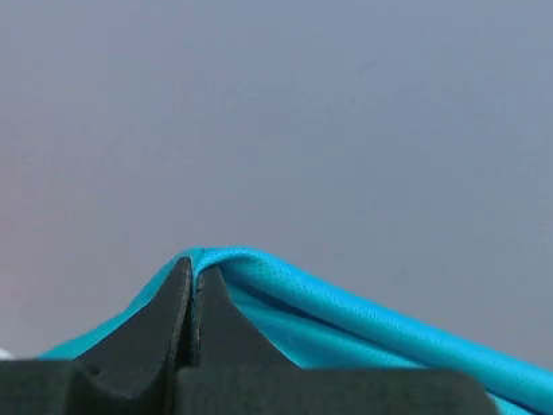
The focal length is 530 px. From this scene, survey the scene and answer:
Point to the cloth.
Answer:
(350, 321)

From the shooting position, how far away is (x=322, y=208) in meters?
0.494

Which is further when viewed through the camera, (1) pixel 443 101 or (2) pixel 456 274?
(2) pixel 456 274

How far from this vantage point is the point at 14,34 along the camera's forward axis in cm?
37.0

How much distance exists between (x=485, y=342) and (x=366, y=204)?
26.2cm

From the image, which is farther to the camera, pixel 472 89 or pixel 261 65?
pixel 472 89

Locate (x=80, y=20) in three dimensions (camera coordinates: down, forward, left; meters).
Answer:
(-0.137, 0.371, 0.144)

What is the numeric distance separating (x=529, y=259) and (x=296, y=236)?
241 mm

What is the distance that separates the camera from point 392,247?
1.744 feet

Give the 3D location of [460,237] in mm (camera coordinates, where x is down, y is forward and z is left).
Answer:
(29, 533, -177)

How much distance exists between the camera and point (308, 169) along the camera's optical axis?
467 mm

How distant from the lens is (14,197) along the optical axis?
1.487 ft

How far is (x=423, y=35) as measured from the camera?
1.330ft

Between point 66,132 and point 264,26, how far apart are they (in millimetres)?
183

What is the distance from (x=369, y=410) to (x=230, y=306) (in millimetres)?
76

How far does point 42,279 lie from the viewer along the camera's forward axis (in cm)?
51.4

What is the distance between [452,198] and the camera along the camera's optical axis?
50.2 cm

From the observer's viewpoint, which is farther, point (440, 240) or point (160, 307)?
point (440, 240)
